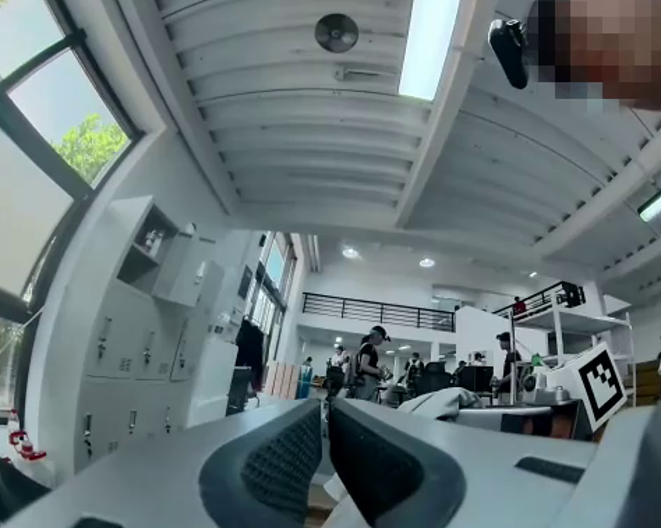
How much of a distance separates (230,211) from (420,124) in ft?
7.380

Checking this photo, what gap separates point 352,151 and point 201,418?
8.887 ft

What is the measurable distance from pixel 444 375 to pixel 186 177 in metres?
3.711

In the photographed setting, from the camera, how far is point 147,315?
3.029 ft

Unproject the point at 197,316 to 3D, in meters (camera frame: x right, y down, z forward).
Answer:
(-1.008, 0.375, 1.393)

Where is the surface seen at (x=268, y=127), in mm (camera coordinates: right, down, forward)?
(-542, -1244, 1740)

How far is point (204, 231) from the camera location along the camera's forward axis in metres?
2.164

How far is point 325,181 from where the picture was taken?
2292 millimetres

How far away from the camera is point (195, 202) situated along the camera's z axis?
76.80 inches

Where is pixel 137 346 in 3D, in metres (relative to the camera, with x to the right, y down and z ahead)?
(-1.046, 0.404, 0.834)

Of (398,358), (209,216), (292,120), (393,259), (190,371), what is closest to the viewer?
(190,371)

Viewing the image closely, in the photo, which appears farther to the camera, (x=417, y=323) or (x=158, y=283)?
(x=417, y=323)

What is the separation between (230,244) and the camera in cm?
278.1

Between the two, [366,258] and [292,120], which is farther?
[366,258]

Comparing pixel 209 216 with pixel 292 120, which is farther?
pixel 209 216

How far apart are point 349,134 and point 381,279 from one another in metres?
3.526

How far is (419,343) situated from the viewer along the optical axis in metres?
4.290

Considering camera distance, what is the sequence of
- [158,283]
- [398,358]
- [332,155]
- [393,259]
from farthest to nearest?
[393,259], [398,358], [332,155], [158,283]

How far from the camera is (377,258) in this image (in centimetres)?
491.4

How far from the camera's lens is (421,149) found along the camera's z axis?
1639 millimetres

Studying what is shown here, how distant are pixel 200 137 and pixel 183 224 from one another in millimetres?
839

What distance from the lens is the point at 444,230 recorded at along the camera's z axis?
251.6 cm

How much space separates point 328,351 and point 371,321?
4.297 ft
